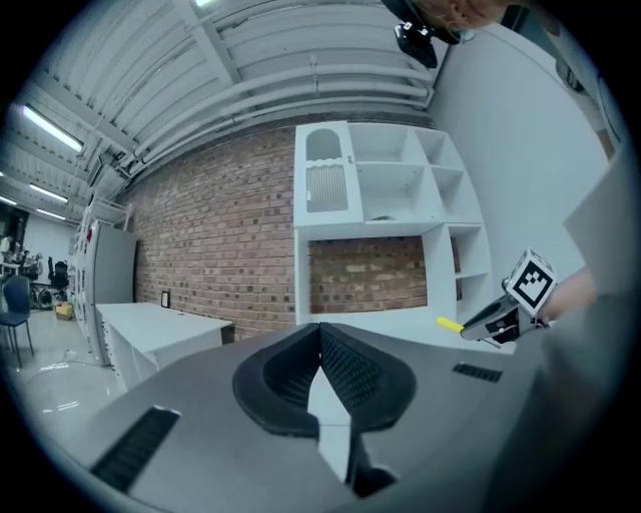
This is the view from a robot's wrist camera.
Compare the depth of the point at (x=386, y=225) and the point at (x=229, y=334); which is closer to the camera? -> The point at (x=386, y=225).
is the point at (x=307, y=320) nearer to camera compared to the point at (x=185, y=311) -> Yes.
Tell me how far into the scene the point at (x=400, y=148) sits, measured from the camera. In centimeters, please. A rough figure will do. -> 87 centimeters.
Checking: how far is the point at (x=182, y=311) from my camera right now? In centimeters, please. A rough figure will do. -> 98 centimeters.
i need the depth for the point at (x=402, y=216)
In centimeters, please. A rough figure will do. -> 86 centimeters.
